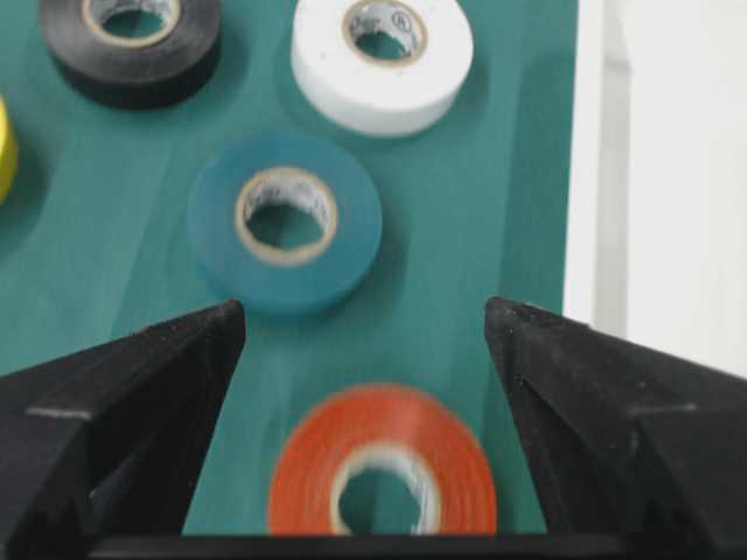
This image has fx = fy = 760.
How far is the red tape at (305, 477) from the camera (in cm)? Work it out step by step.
True size ≈ 6.9 cm
Edge pixels: (279, 460), (485, 458)
Apparent size = √((485 − 279)² + (460 − 458)²) = 206 px
Distance = focal length × true size / apparent size = 760 × 6.9 / 206 = 25.5 cm
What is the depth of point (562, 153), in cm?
33.2
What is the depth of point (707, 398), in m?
0.089
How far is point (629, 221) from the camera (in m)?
0.322
